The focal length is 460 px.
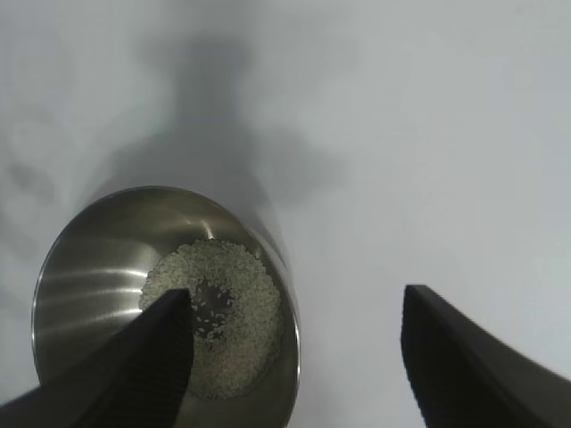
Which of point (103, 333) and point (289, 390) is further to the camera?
point (103, 333)

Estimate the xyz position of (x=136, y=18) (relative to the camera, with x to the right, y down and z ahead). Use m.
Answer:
(-0.142, -0.173, 0.430)

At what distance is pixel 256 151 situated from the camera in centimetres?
39.2

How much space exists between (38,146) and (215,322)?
0.245m

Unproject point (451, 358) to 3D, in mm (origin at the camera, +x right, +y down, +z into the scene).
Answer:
(32, 30, 91)

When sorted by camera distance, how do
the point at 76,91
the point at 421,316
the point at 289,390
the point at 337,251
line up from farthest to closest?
the point at 76,91 > the point at 337,251 > the point at 289,390 > the point at 421,316

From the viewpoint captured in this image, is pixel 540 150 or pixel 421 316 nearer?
pixel 421 316

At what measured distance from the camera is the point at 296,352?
28.8cm

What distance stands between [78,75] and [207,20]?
13.9 centimetres

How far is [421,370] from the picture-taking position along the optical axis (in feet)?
0.352

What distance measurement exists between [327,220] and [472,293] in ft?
0.397

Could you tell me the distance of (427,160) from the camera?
35.6cm

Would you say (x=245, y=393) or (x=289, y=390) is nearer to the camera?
(x=289, y=390)

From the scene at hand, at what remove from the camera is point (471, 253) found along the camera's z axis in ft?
1.129

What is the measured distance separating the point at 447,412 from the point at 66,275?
0.334 metres

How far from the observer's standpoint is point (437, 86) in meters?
0.357

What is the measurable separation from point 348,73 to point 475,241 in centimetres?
16.5

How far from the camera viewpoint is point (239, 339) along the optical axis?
1.270ft

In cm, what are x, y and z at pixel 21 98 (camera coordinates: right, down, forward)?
(-26.4, -10.5, 45.8)

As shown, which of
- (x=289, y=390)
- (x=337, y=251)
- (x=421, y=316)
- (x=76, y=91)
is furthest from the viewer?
(x=76, y=91)

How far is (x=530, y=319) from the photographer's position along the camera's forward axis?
0.332m

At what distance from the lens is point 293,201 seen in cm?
38.1
